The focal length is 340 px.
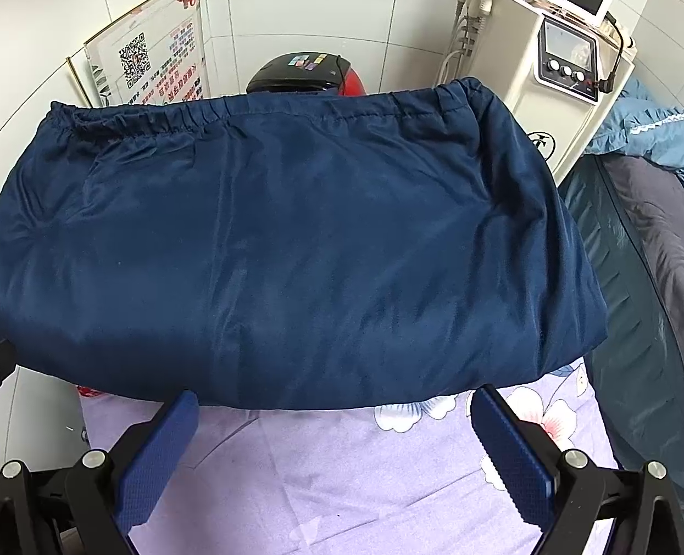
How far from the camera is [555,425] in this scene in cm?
46.5

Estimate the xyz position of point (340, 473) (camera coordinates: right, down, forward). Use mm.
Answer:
(1, 273, 416)

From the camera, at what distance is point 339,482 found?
41.1cm

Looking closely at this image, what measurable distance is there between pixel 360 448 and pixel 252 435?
155 millimetres

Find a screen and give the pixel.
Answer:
(554, 44)

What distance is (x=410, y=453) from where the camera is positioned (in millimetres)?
431

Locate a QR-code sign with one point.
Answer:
(143,66)

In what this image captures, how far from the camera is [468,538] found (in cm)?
36.9

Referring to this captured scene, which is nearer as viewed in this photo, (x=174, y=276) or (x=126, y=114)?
(x=174, y=276)

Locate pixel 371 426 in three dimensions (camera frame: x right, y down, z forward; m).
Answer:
(0.044, 0.211, 0.445)

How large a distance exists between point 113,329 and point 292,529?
14.15 inches

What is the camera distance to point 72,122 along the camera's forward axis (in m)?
0.387

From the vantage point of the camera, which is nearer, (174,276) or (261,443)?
(174,276)

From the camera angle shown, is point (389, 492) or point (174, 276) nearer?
point (174, 276)

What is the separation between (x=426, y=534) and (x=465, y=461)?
0.419 ft

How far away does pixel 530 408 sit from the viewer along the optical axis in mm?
477

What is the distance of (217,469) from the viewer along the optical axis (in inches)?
15.69

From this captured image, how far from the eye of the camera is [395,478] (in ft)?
1.360

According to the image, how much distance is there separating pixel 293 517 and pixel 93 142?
0.657 metres
